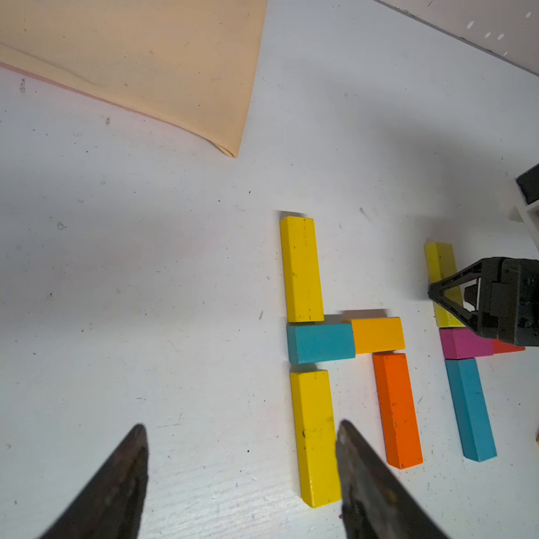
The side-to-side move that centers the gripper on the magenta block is 9.4 inches right.
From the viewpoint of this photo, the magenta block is 12.6 inches away.
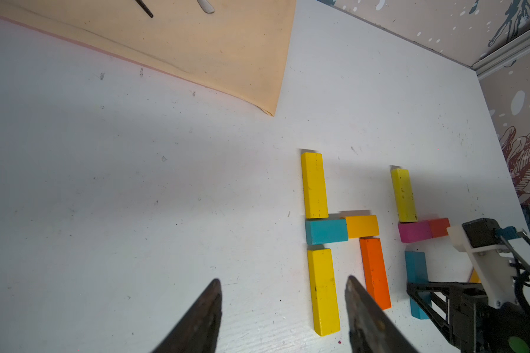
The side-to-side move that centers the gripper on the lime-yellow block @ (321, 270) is 2.0 inches right.
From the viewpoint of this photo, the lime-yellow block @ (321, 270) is 10.1 inches away.
